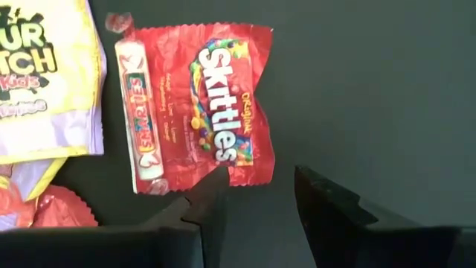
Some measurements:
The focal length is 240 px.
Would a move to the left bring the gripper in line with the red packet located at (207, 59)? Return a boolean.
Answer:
true
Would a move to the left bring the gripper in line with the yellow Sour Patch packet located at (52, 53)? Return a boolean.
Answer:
true
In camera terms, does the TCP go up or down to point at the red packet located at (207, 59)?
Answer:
up
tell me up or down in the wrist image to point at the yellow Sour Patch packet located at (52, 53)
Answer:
up
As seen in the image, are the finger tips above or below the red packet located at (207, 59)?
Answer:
below
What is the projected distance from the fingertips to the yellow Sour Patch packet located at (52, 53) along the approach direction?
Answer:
approximately 1.9 centimeters
